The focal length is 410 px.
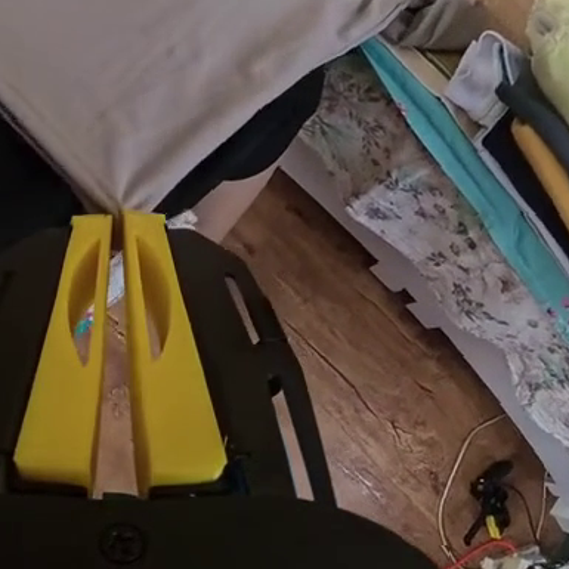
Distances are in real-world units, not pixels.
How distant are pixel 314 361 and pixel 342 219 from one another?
34.8 cm

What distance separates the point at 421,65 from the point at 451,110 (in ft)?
0.223

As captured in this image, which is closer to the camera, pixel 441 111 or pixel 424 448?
pixel 441 111

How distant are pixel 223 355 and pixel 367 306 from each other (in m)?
1.058

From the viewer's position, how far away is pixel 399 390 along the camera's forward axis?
1.116 m

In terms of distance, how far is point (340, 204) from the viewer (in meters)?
0.945

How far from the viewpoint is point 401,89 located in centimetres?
51.9

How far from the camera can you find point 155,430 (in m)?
0.067

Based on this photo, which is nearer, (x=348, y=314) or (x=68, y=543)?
(x=68, y=543)

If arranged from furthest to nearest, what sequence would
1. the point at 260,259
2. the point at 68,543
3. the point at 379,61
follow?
1. the point at 260,259
2. the point at 379,61
3. the point at 68,543

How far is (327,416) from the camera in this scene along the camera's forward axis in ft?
3.425

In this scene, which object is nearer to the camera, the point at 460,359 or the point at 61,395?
the point at 61,395

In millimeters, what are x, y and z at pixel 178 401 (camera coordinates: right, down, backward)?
(-18, 21, -71)

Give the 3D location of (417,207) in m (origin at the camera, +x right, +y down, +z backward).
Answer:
(0.225, -0.118, -0.688)

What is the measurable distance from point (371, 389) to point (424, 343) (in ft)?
0.647

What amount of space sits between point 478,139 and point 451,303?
1.220 ft

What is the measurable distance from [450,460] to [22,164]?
1271mm

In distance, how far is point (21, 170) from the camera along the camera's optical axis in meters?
0.232

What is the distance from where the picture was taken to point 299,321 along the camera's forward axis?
105.6 cm

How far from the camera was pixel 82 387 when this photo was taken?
0.066 m

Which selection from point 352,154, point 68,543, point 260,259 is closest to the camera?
point 68,543

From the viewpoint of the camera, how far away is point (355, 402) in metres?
1.075

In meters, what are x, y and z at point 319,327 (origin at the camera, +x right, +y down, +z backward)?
(0.092, 0.106, -1.069)
